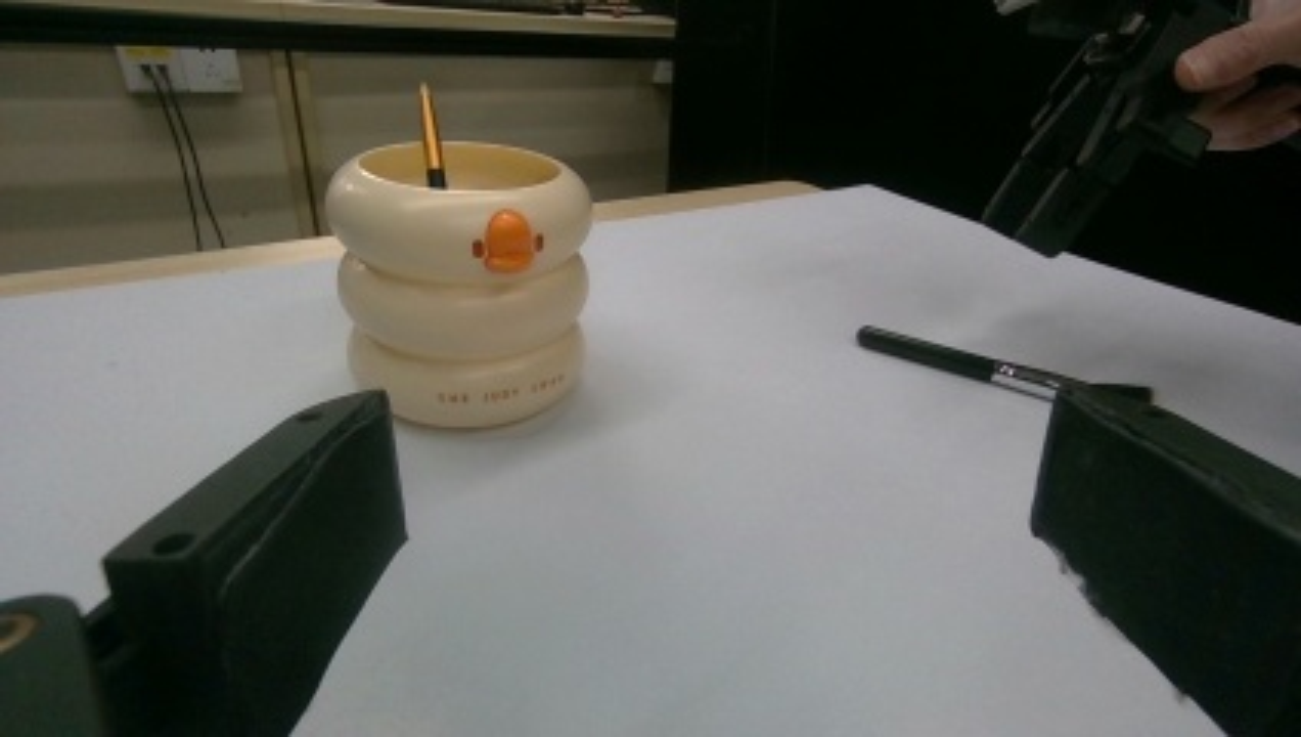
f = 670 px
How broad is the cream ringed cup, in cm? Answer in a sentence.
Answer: That'd be about 9.7 centimetres.
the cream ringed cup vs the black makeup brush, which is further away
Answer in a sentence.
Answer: The black makeup brush is farther.
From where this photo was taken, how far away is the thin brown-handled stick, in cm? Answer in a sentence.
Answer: Its depth is about 28.1 centimetres.
